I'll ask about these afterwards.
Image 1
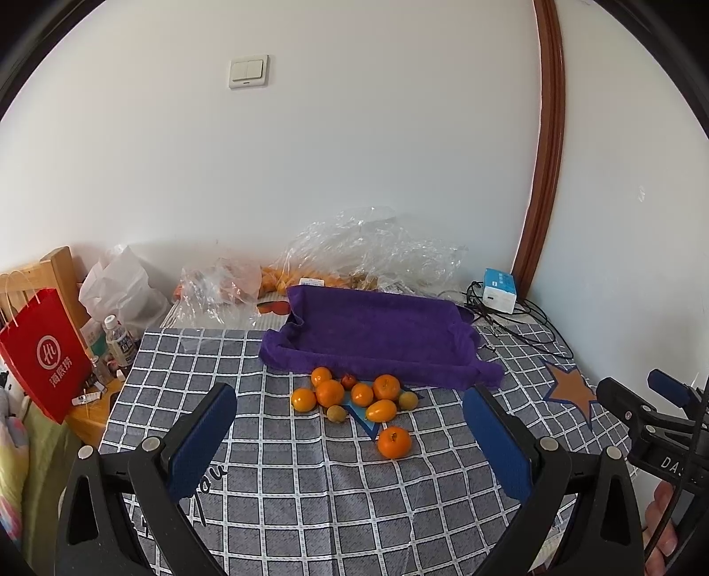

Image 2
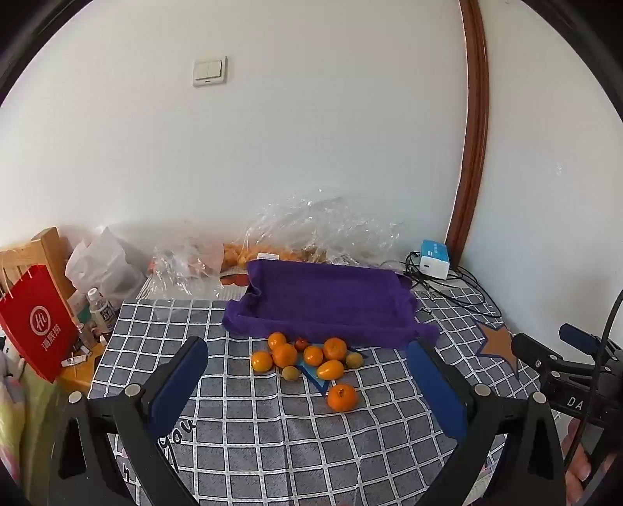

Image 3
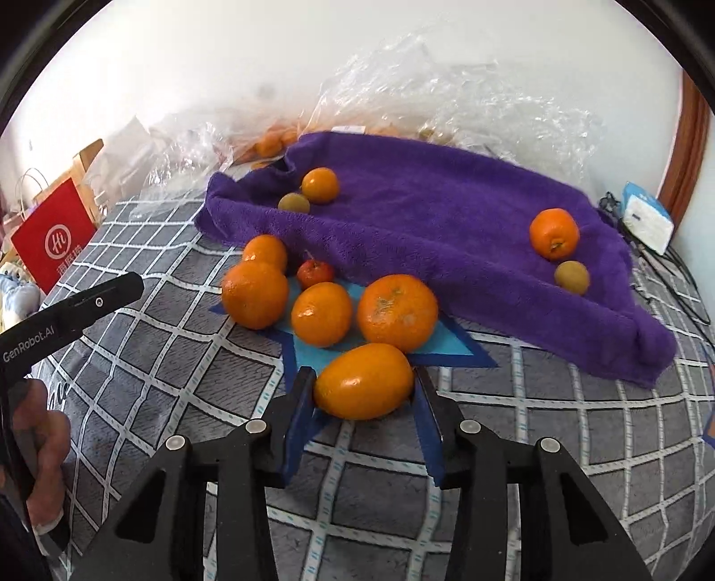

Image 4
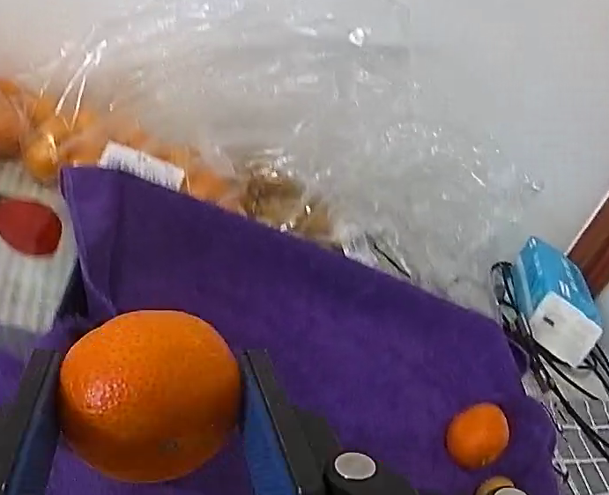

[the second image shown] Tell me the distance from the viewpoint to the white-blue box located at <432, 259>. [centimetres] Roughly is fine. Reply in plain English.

The camera is 60 cm from the white-blue box located at <432, 259>.

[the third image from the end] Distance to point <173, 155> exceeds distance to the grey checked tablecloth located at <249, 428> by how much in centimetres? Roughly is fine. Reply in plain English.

My estimate is 26 cm.

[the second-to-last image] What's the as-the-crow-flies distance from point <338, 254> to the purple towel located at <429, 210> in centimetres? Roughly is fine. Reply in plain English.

About 11 cm apart.

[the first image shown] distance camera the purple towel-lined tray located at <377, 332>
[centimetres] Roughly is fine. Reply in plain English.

51 cm, roughly.

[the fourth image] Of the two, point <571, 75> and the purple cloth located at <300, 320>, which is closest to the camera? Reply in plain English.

That would be the purple cloth located at <300, 320>.

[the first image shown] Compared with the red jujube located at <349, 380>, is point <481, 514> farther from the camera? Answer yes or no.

no

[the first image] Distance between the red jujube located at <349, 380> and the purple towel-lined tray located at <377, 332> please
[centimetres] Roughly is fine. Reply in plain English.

They're about 14 cm apart.

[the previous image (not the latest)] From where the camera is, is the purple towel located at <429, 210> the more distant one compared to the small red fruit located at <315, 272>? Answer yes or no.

yes

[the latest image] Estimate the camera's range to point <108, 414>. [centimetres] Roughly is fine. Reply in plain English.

9 cm, roughly.

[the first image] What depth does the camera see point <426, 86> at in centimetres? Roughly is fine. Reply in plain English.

It's 47 cm away.

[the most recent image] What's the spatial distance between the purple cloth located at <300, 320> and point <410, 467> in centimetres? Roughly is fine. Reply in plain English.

Best guess: 12 cm.

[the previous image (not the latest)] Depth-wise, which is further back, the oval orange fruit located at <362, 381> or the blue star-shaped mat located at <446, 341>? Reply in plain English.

The blue star-shaped mat is deeper.

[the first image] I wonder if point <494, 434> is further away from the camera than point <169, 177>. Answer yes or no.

no

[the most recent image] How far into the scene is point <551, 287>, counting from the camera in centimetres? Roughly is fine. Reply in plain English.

53 cm, roughly.

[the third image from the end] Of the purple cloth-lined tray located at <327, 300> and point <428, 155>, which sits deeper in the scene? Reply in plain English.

Farther: point <428, 155>

